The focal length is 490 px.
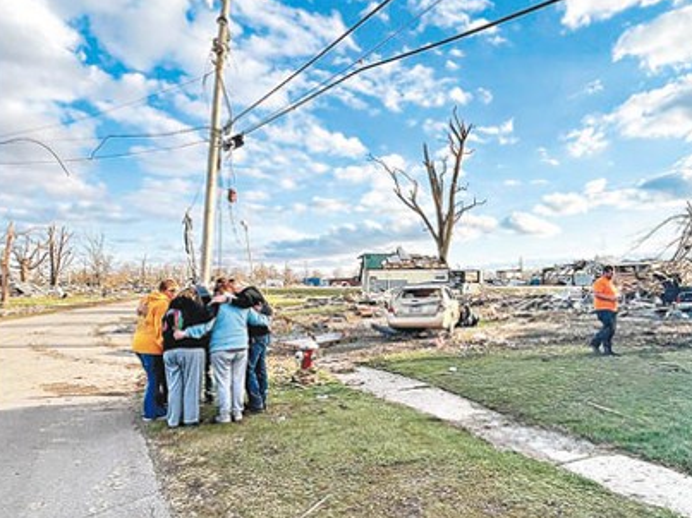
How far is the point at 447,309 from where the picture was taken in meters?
8.10

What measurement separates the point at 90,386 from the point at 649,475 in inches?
212

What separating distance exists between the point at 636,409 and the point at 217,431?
10.9 feet

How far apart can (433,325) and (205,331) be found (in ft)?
15.6

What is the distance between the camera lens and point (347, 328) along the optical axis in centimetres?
1039

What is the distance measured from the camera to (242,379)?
4196 mm

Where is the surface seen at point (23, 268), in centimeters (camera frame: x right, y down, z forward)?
(-530, 13, 842)

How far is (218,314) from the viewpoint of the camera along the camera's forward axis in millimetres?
4045

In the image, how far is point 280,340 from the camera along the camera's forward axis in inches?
359

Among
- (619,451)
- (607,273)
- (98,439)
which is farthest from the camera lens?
(607,273)

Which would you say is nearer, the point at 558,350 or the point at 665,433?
the point at 665,433

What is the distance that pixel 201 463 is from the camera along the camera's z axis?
3219mm

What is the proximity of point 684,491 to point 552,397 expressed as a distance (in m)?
1.80

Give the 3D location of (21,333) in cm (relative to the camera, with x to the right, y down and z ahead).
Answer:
(-704, 159, 1123)

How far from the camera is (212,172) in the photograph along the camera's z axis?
623cm

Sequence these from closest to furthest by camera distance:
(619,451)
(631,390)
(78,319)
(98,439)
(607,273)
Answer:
(619,451) < (98,439) < (631,390) < (607,273) < (78,319)

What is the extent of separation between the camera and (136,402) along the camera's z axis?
4890 mm

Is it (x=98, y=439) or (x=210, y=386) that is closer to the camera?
(x=98, y=439)

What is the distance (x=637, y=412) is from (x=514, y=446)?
4.39 feet

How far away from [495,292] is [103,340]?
38.0ft

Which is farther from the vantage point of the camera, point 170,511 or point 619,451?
point 619,451

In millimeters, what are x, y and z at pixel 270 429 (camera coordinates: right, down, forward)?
(-560, 1279, 3829)

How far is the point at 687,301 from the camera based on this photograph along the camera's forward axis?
368 inches
